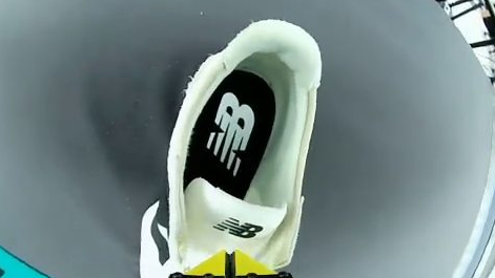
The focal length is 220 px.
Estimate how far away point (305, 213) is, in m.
0.23
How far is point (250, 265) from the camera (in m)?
0.09
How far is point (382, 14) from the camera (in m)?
0.20
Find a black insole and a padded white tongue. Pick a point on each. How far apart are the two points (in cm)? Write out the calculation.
Black insole: pixel (234, 124), depth ≈ 16.1 cm
Padded white tongue: pixel (223, 221), depth ≈ 11.9 cm
Gap across the image ≈ 6.2 cm
Depth gap = 16.1 - 11.9 = 4.2 cm
Total distance = √(gap across the image² + depth gap²) = √(6.2² + 4.2²) = 7.5 cm
